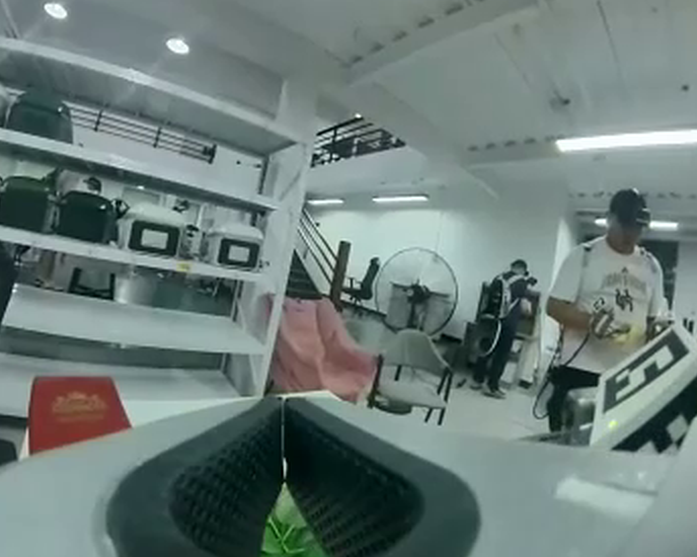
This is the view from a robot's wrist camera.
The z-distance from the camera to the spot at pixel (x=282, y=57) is 6.8 ft.
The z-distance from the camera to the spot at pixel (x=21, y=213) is 2.9 ft.
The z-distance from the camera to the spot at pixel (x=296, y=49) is 6.9 ft.
